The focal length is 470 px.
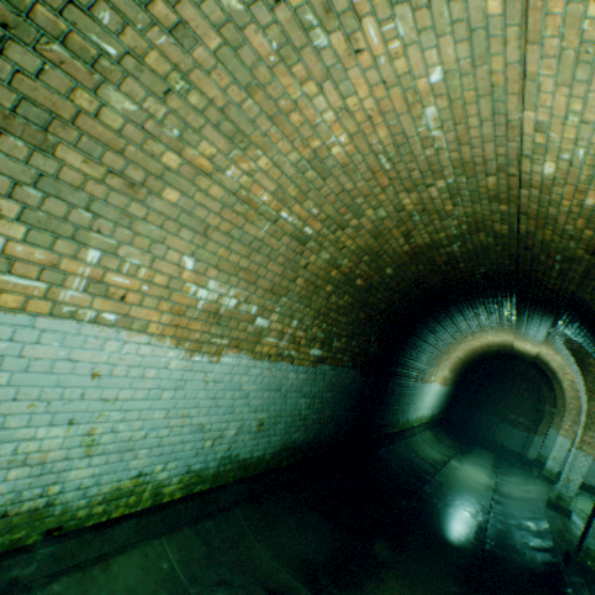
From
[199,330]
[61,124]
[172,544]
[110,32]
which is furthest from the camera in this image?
[172,544]

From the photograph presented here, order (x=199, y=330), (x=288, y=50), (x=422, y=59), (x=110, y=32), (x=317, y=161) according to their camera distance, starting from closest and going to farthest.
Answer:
1. (x=110, y=32)
2. (x=288, y=50)
3. (x=422, y=59)
4. (x=317, y=161)
5. (x=199, y=330)

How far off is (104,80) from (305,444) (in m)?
5.98

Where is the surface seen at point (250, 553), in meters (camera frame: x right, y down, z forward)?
(-0.52, 2.87, 5.03)

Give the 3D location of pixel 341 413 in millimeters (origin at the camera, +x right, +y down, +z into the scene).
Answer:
(826, 2125, 8270)

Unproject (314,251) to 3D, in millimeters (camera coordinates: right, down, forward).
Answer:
(190, -451, 4843)

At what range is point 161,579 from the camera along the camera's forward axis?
400 cm

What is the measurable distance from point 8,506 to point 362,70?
11.7ft

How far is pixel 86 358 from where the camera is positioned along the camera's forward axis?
320 cm

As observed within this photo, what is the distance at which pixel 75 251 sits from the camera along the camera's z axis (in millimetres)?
2849

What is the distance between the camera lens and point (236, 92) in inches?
113

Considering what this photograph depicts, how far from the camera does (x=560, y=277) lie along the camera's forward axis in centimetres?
618

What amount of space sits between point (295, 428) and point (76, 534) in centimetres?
350

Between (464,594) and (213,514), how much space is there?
4120 millimetres

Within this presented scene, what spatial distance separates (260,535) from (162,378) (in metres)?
2.73

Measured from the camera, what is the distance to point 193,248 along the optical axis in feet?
11.8

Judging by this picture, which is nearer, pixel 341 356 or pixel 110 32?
pixel 110 32

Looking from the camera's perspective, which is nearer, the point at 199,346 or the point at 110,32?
the point at 110,32

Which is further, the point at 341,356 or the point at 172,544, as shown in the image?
the point at 341,356

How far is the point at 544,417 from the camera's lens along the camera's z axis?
2079 cm

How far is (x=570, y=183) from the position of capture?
367 cm

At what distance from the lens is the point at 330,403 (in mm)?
7554

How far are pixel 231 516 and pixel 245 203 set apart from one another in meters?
3.64
